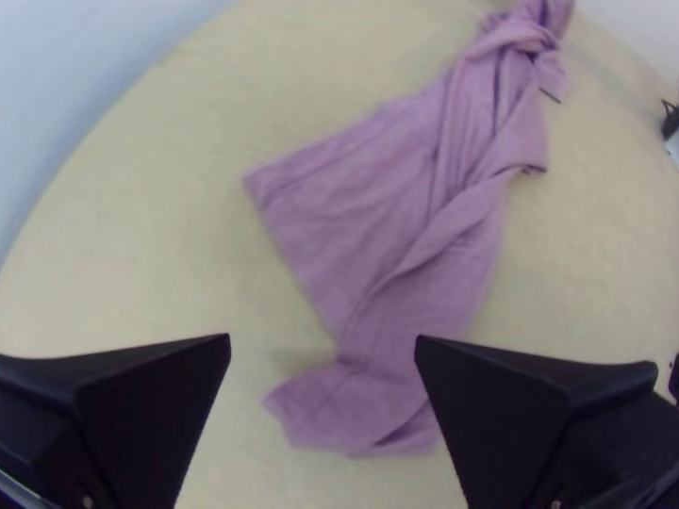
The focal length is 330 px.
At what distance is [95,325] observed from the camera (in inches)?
8.97

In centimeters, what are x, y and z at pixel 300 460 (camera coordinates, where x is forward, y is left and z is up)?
(19.4, 2.6, -14.4)

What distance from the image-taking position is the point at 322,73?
0.982ft

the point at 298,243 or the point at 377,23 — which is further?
the point at 377,23

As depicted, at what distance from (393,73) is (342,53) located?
0.063 metres

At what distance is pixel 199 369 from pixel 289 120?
0.254 meters

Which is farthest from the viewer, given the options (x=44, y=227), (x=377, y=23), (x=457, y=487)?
(x=377, y=23)

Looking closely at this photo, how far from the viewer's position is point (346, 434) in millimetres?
200

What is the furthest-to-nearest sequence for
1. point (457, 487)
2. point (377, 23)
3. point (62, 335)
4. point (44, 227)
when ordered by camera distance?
point (377, 23)
point (44, 227)
point (62, 335)
point (457, 487)

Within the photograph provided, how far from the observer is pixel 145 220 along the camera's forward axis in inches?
10.11

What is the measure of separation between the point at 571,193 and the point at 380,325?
0.732 feet

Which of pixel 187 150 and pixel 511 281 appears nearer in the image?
pixel 511 281

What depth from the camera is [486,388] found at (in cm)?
6.7

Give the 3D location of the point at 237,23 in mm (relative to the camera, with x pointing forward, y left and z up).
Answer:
(344, 133, 316)

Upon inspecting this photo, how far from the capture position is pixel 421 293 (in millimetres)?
228

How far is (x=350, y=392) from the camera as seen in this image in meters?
0.209

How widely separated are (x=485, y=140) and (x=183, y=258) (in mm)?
279

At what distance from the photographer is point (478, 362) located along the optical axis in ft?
0.236

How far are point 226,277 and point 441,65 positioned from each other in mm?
307

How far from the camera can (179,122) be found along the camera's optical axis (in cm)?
29.0

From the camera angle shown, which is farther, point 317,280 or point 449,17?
point 449,17

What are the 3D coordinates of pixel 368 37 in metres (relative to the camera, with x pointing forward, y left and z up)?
(0.318, -0.037, 0.254)

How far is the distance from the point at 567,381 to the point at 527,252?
21.8 cm
